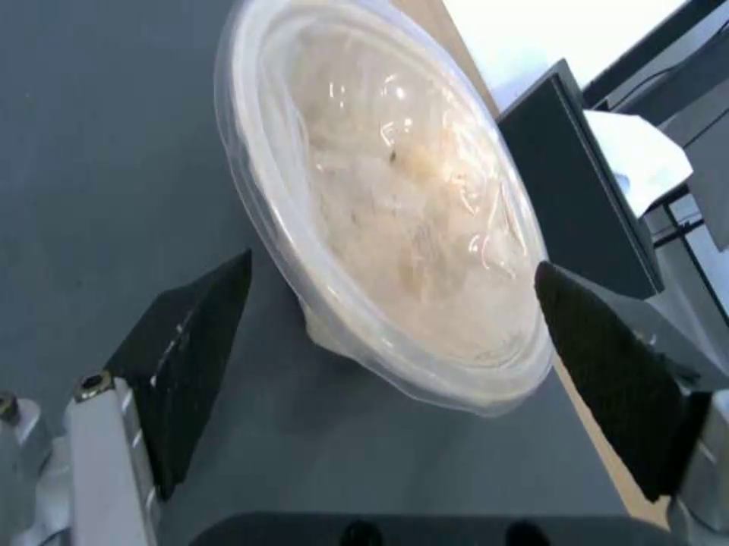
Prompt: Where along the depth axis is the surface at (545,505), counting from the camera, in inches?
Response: 10.1

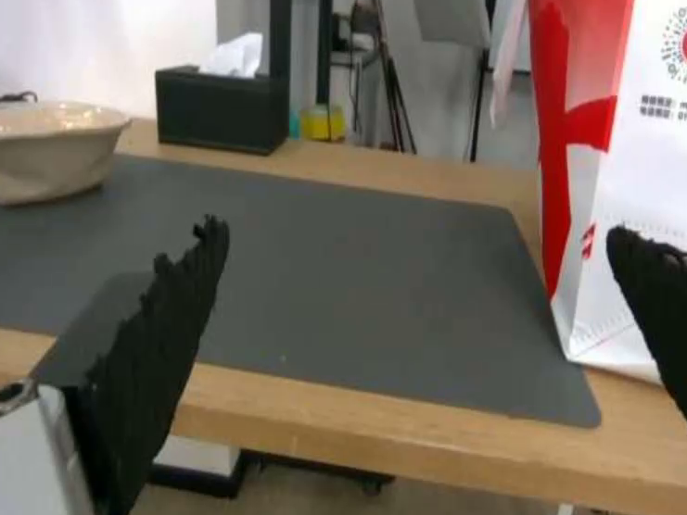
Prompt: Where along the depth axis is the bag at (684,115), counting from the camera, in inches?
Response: 11.4

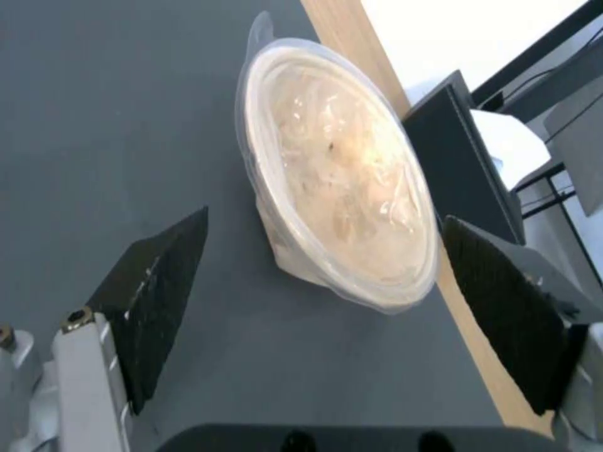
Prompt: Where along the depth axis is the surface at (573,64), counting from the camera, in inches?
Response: 21.0

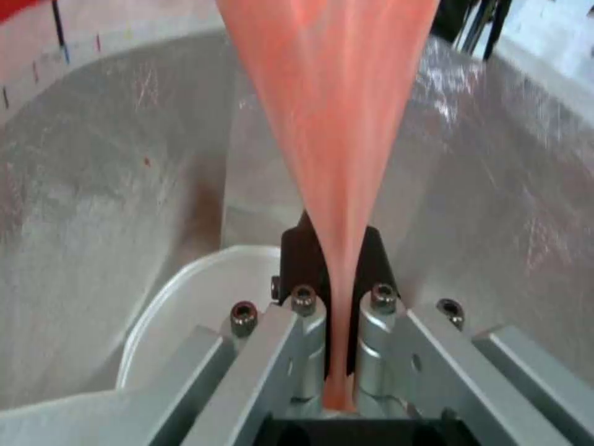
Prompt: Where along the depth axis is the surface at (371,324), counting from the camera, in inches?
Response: 3.7

